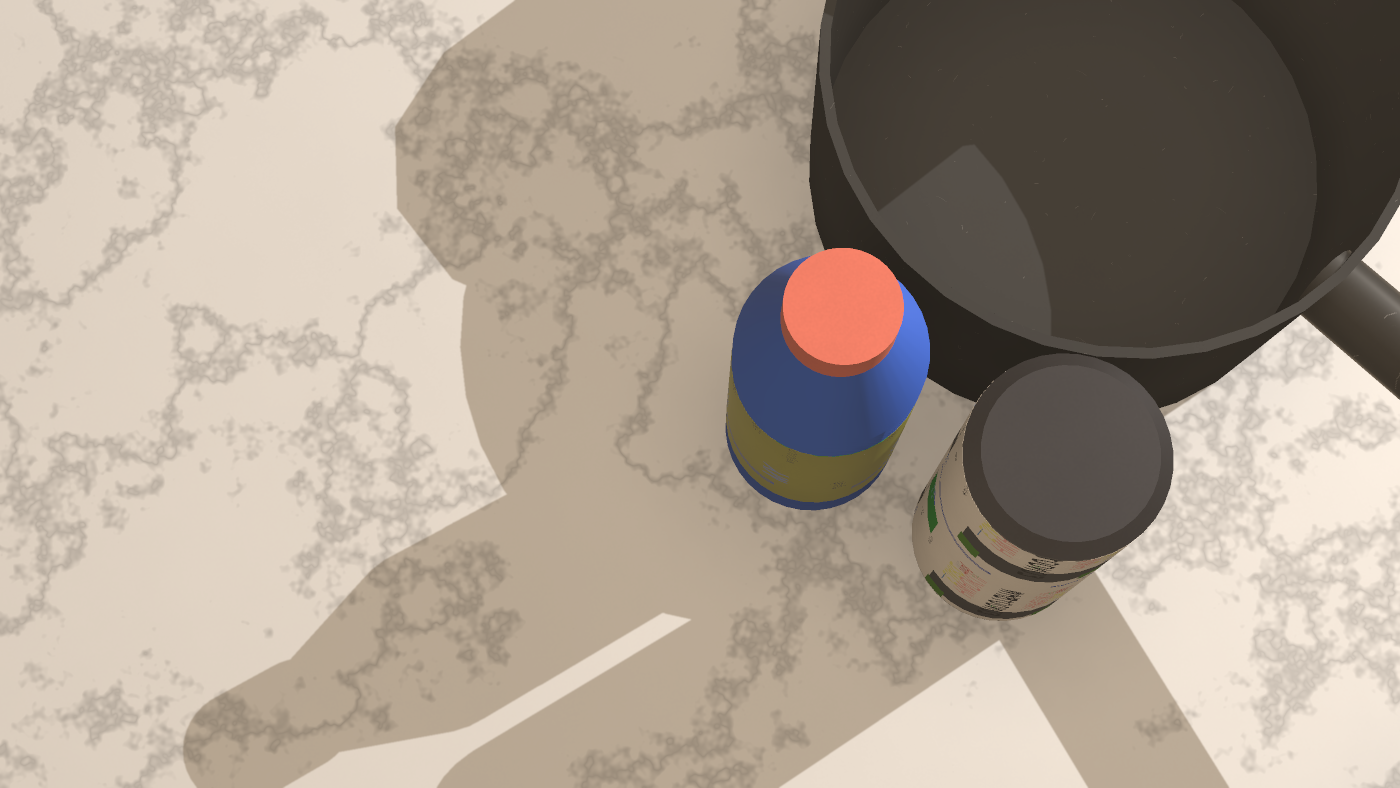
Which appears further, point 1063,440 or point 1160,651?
point 1160,651

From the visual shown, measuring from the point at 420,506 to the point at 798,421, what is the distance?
0.509 ft

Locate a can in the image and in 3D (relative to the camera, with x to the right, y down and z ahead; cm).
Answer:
(1042, 486), at (8.5, 2.3, 54.7)

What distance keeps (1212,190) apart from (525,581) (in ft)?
0.819

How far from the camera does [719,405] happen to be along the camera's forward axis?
688 mm

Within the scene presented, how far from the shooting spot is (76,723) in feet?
2.181

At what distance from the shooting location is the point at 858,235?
0.629 meters

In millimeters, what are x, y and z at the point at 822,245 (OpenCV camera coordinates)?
(39, -47, 700)

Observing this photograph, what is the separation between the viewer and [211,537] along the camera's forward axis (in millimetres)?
678

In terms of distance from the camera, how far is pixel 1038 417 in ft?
1.807

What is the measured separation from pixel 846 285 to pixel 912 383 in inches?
1.81

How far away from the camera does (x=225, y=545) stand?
67.7 centimetres

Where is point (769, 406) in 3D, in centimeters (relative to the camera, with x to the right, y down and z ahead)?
(1.8, 0.3, 57.9)

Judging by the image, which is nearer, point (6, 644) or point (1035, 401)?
point (1035, 401)

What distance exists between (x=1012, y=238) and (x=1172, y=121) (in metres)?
0.065

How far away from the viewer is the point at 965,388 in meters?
0.677

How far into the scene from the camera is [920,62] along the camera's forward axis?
709 mm
